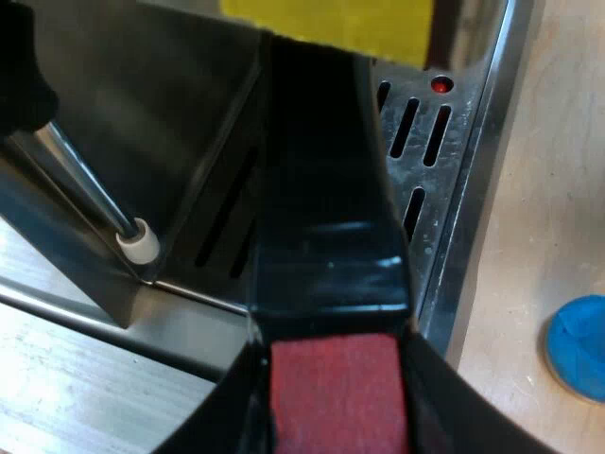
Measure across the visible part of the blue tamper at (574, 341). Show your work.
Real size ≈ 4.2 cm
Edge pixels: (574, 300), (574, 392)
Apparent size = 392 − 300 = 92 px
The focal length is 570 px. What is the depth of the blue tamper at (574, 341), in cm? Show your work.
Depth = focal length × real size ÷ apparent size = 570 × 4.2 ÷ 92 = 26.0 cm
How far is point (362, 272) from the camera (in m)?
0.093
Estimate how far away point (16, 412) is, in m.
0.224
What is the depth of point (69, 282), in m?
0.248
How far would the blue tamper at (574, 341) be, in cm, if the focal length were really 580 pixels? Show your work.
Depth = focal length × real size ÷ apparent size = 580 × 4.2 ÷ 92 = 26.5 cm
